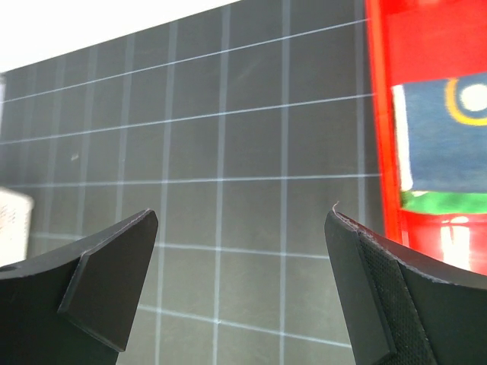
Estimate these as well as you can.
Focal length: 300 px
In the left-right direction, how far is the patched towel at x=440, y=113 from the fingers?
21 cm right.
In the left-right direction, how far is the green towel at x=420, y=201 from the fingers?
20 cm right.
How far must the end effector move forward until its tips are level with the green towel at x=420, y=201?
11 cm.
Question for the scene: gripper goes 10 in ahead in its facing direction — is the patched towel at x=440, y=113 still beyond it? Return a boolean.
False
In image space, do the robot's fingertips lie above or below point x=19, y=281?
Above.
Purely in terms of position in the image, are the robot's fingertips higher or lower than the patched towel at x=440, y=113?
Lower.
